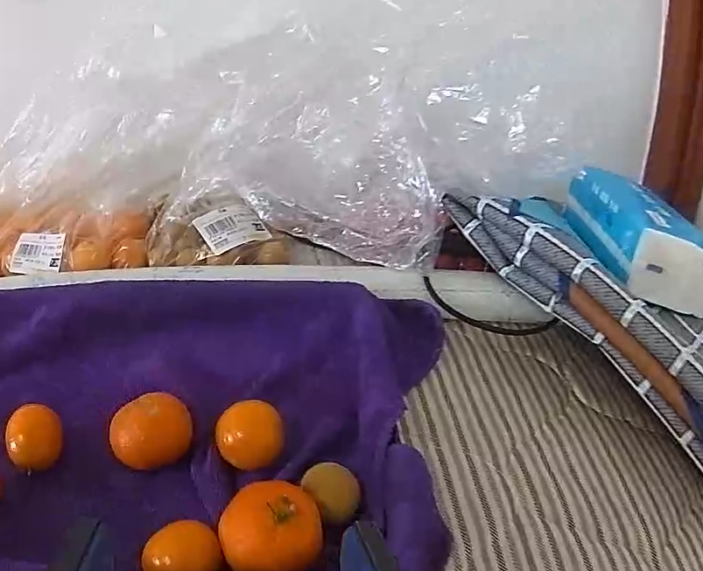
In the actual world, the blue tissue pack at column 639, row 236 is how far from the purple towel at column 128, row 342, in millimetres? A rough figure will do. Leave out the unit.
367
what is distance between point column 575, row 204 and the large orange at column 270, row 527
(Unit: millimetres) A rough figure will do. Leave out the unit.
421
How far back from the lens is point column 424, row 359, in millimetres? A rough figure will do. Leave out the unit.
335
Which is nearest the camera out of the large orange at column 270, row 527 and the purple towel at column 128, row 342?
large orange
